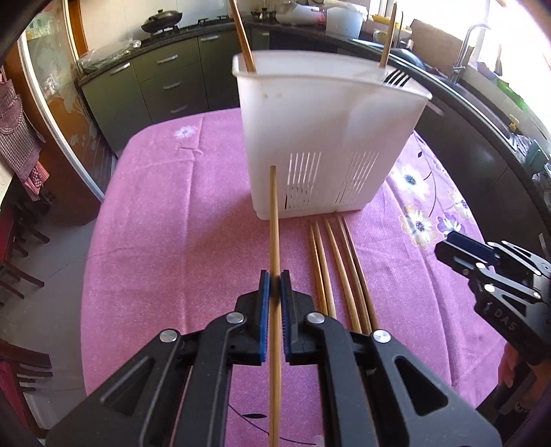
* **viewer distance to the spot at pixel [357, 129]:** 13 cm
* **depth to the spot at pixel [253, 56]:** 12 cm
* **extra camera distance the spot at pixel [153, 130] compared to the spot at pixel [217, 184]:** 7 cm
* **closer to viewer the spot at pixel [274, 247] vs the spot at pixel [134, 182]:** the spot at pixel [274, 247]
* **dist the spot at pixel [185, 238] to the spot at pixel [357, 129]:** 19 cm
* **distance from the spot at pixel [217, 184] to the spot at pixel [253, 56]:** 16 cm
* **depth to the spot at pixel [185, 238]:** 21 cm
